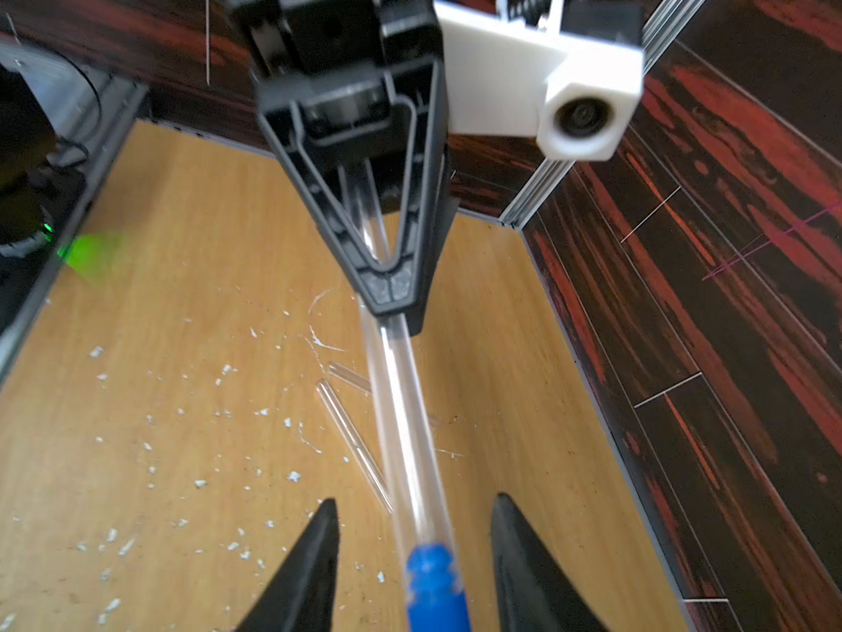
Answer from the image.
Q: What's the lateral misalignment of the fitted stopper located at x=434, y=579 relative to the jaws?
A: 0.6 centimetres right
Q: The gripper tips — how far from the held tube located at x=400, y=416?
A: 2.4 centimetres
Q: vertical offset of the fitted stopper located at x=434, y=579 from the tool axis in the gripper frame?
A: 0.9 centimetres down
